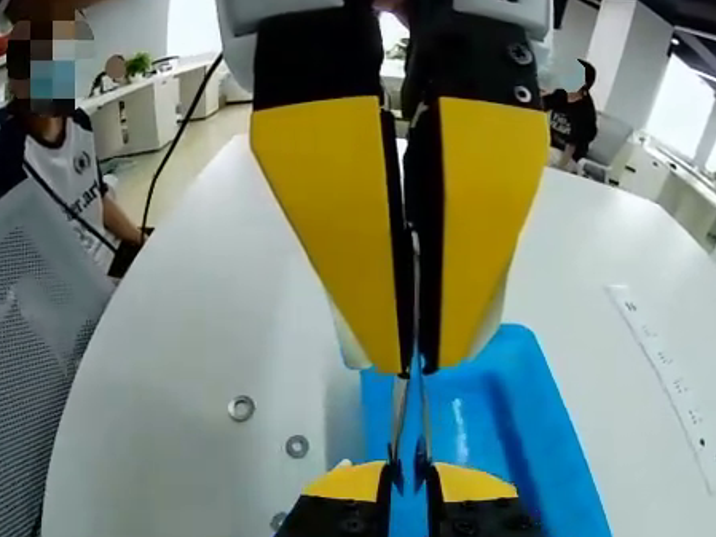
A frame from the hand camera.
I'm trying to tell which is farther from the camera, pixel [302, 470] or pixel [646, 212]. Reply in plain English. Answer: I think pixel [646, 212].
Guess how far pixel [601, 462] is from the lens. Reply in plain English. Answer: About 174 millimeters.
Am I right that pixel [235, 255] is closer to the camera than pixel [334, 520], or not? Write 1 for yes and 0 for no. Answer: 0
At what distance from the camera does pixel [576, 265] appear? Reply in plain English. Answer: The depth is 377 millimeters.
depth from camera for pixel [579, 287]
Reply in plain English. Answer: I'd say 340 millimeters.
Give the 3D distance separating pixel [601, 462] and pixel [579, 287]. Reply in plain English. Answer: Somewhere around 225 millimeters.
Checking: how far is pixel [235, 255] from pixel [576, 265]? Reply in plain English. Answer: It comes to 414 millimeters.
